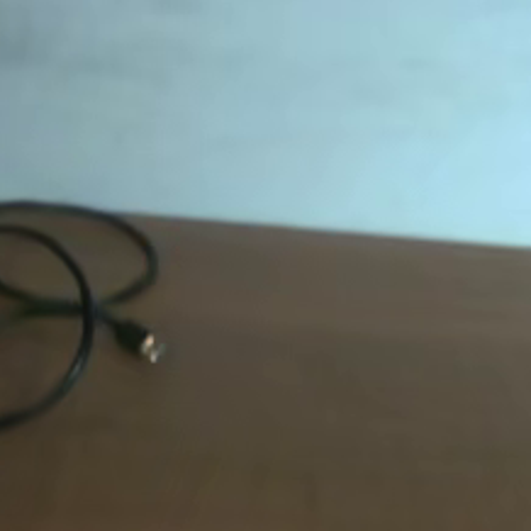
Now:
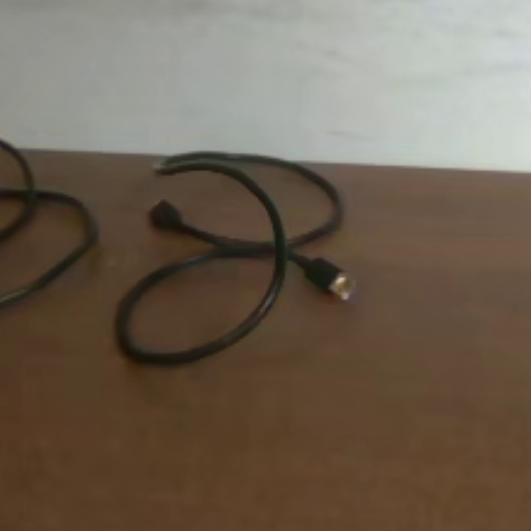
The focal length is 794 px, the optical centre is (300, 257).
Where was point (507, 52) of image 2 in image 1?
[313, 119]
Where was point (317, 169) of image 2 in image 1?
[132, 220]
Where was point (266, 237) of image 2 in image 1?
[75, 298]
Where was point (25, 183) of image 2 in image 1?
out of view
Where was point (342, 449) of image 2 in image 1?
[143, 514]
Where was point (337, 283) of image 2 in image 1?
[146, 345]
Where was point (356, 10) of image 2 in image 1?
[173, 72]
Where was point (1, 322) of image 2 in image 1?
out of view
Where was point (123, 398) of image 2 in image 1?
out of view
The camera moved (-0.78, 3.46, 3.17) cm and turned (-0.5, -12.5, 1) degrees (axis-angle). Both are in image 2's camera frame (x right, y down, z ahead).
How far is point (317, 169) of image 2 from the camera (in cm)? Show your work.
Same point in image 1: (132, 220)
Lens distortion: small
Corrected for the turn = (132, 220) rotated by (0.5, 12.5, -1) degrees = (307, 215)
Shift in y = 215 - 169 = 46 px
Pixels from centre = 215 - 257 = -42 px
Depth = (focal length * move down - pixels from centre * move ahead) / shift = (794 * 3.46 - (-42) * 3.17) / 46 = (2747.24 - (-133.14)) / 46 = 2880.38 / 46 = 62.6 cm
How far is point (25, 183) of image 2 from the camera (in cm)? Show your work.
Same point in image 1: out of view, so can't triangulate
Estimated depth: about 60.1 cm
